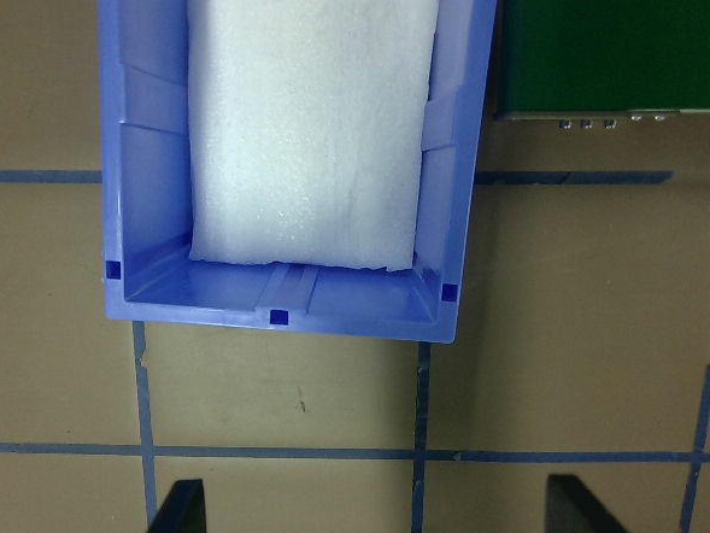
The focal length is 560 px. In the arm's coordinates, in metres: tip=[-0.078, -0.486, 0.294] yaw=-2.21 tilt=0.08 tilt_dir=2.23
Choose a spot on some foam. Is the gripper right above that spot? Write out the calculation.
Foam: pixel (309, 89)
Going straight down, the gripper lands at: (357, 340)
Offset right in the image ≈ -0.029 m
Offset up in the image ≈ 0.152 m
Image right, in the arm's axes = (cos(yaw), sin(yaw)) = (cos(-2.21), sin(-2.21)) = (-0.597, -0.803)
Image up, in the arm's axes = (-sin(yaw), cos(yaw)) = (0.803, -0.597)
Move = offset right × image right + offset up × image up = -0.029 × (-0.597, -0.803) + 0.152 × (0.803, -0.597) = (0.139, -0.067) m
Target = tip + move = (-0.078, -0.486) + (0.139, -0.067) = (0.061, -0.553) m
Length of the move = √(0.139² + (-0.067)²) = 0.154 m
Lined up (within 0.02 m)? 0.154 ≥ 0.02, so no
